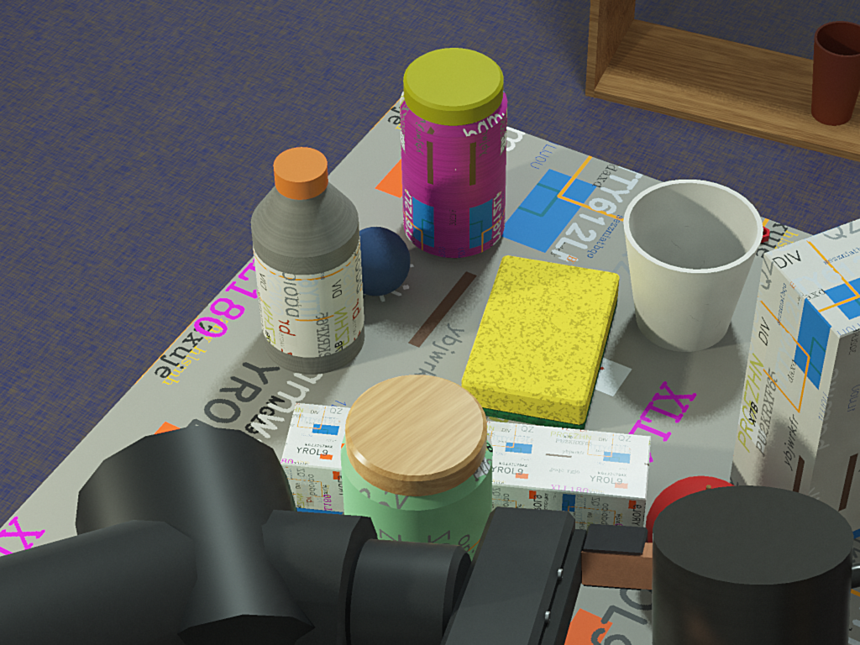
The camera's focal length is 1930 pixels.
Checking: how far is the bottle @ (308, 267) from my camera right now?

The bottle @ (308, 267) sits 109.2 cm from the camera.

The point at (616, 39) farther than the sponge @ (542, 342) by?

The difference in camera distance, the point at (616, 39) minus the sponge @ (542, 342), is 131.7 cm.

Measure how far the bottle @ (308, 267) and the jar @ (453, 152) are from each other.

The straight-line distance between the bottle @ (308, 267) and the jar @ (453, 152) is 12.6 cm.

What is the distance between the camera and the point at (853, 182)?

Along the camera's viewing axis, the point at (853, 182) is 230.3 cm out.

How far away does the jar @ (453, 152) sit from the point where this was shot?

The camera depth at the jar @ (453, 152) is 115.4 cm.

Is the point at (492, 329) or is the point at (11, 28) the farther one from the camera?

Of the point at (492, 329) and the point at (11, 28), the one with the larger depth is the point at (11, 28).

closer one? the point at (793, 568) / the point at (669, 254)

Checking the point at (793, 568) against the point at (669, 254), the one with less depth is the point at (793, 568).

